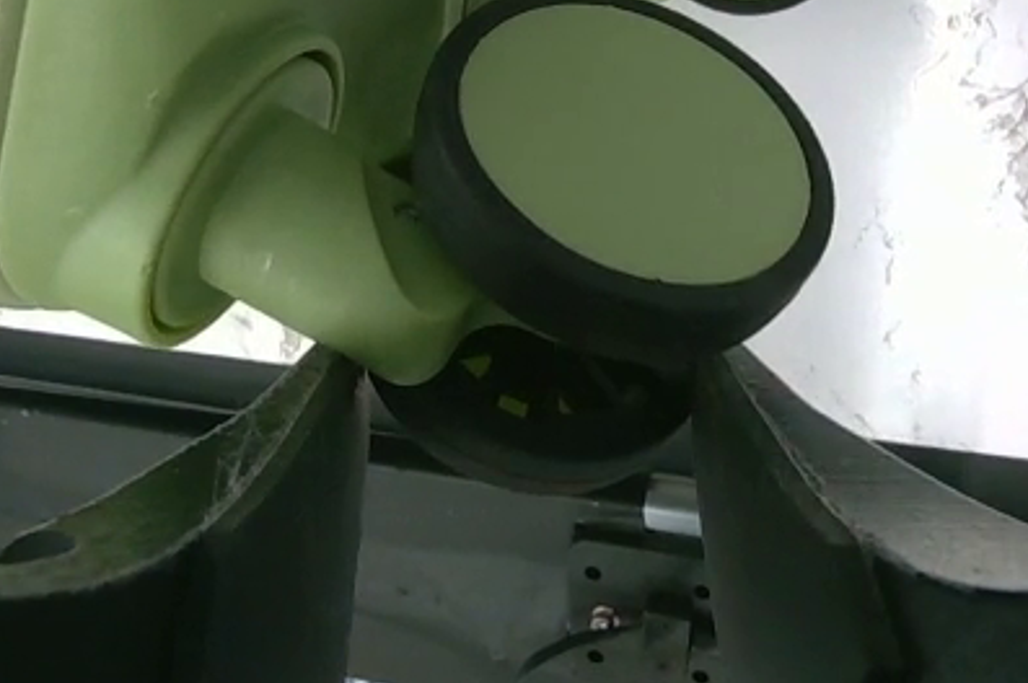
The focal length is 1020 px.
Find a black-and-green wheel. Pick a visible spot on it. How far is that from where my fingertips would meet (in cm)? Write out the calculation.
Where the fingertips would meet: pixel (533, 351), depth ≈ 14.9 cm
Black-and-green wheel: pixel (617, 169), depth ≈ 12.3 cm
Ahead = object depth - fingertip depth = 12.3 - 14.9 = -2.6 cm
Right of the fingertips ≈ 1.0 cm
Down from the fingertips ≈ -2.6 cm
Distance = sqrt(ahead^2 + right^2 + down^2) = sqrt((-2.6)^2 + 1.0^2 + (-2.6)^2) = 3.8 cm
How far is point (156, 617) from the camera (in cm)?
6.1
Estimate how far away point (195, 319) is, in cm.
12.6
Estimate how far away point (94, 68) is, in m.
0.100
